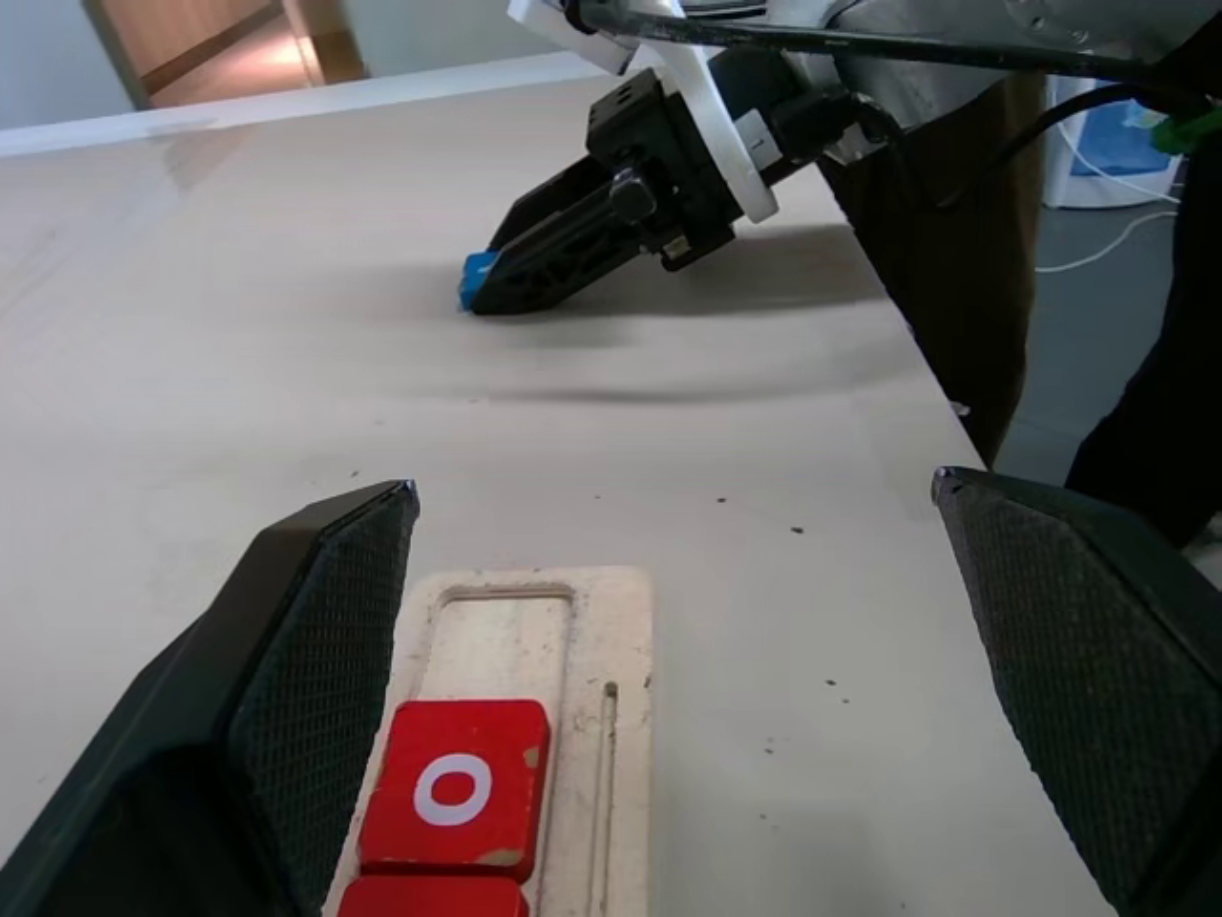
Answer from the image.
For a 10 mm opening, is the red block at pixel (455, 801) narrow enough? No
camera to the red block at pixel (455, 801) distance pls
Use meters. Approximately 0.133 m
